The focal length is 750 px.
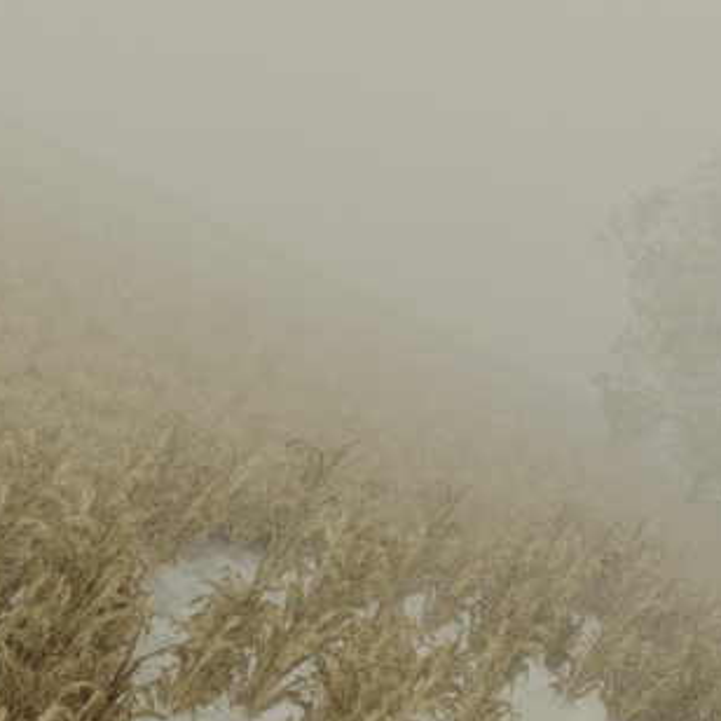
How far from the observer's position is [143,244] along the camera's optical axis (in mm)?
28386

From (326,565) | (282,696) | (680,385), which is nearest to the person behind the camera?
(282,696)

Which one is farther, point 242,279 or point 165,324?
point 242,279

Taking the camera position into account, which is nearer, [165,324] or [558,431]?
[165,324]

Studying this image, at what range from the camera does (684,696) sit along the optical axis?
10078 millimetres

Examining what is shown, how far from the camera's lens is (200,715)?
7845mm

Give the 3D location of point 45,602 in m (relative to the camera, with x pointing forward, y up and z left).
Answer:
(6.16, -1.80, 2.26)

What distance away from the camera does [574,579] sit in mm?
11373

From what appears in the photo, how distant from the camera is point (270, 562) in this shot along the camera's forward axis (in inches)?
407

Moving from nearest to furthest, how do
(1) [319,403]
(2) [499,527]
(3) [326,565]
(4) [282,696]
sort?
(4) [282,696] < (3) [326,565] < (2) [499,527] < (1) [319,403]

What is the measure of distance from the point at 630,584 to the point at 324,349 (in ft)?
47.0

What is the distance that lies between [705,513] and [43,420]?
78.1ft

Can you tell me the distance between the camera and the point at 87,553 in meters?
7.12

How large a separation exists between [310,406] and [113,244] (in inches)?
441

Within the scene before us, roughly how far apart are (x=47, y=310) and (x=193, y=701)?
34.2ft

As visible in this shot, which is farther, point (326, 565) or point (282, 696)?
point (326, 565)

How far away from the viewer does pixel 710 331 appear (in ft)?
79.3

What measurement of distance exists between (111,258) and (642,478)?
68.6 ft

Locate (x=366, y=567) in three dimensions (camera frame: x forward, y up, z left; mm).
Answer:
(8839, -2380, -141)

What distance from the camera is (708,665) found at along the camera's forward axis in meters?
11.1

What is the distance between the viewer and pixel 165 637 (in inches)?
339

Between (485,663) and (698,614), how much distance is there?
23.0ft
